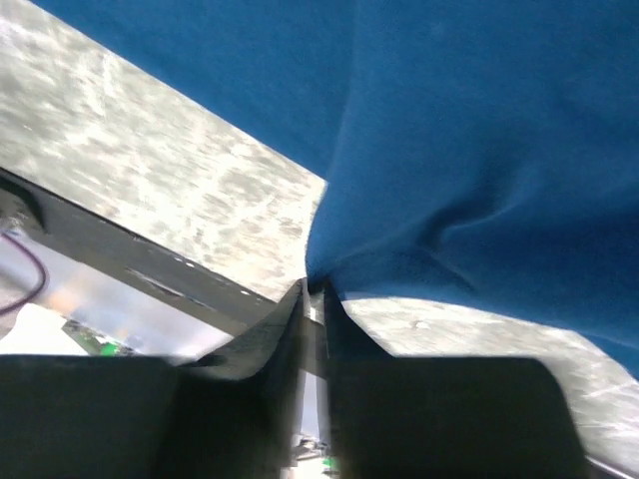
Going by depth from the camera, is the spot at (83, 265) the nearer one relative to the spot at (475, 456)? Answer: No
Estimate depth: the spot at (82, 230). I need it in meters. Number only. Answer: 0.362
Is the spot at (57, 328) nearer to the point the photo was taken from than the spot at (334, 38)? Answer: No
